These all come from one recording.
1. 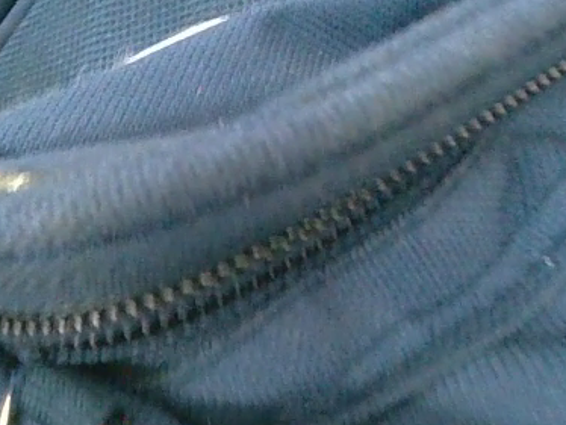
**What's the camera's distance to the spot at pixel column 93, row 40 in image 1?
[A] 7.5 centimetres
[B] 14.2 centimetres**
[B] 14.2 centimetres

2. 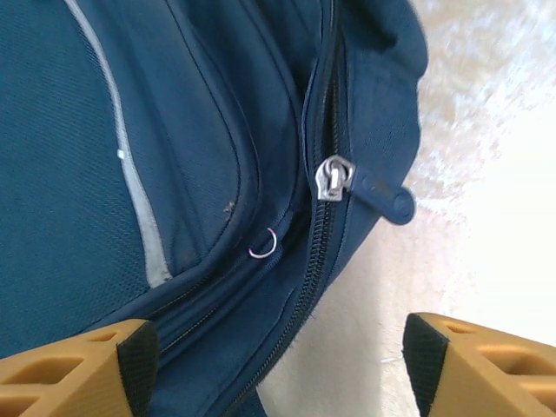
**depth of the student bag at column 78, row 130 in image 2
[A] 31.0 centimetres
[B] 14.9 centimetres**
[B] 14.9 centimetres

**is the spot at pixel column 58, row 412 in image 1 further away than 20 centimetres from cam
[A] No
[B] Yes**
[A] No

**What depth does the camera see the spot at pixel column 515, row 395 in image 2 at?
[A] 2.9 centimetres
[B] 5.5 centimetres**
[B] 5.5 centimetres

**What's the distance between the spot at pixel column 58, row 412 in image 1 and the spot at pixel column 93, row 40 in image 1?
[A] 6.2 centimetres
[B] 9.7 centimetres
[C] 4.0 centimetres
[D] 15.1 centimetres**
[B] 9.7 centimetres

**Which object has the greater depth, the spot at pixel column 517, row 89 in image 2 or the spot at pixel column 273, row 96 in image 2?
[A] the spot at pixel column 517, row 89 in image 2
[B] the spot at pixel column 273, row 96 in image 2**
[A] the spot at pixel column 517, row 89 in image 2

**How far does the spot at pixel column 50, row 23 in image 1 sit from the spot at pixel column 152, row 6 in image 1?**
2.9 centimetres.

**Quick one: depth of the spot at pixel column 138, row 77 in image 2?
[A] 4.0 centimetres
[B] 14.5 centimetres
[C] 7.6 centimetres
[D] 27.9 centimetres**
[B] 14.5 centimetres

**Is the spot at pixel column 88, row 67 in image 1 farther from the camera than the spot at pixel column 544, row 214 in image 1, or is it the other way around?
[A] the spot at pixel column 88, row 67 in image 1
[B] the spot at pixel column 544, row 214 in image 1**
[A] the spot at pixel column 88, row 67 in image 1

